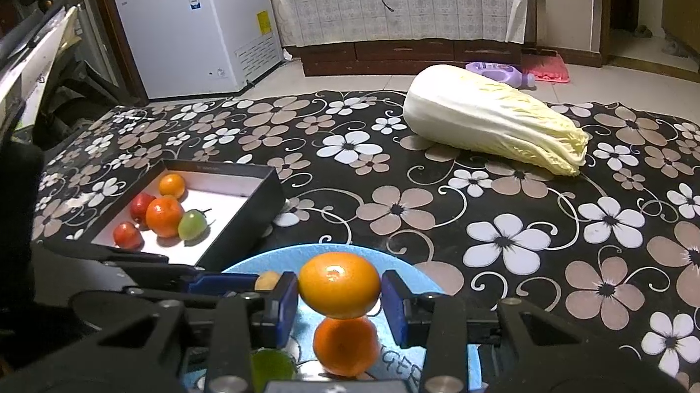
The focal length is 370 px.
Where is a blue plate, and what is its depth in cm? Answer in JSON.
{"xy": [399, 363], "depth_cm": 20.8}
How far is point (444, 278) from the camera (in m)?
0.263
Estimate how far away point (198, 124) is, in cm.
58.1
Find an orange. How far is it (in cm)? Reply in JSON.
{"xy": [338, 284], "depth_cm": 14.4}
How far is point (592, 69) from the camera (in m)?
1.617
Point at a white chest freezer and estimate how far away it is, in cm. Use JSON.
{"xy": [195, 12], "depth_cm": 168.3}
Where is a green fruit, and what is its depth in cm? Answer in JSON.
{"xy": [192, 226], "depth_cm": 32.8}
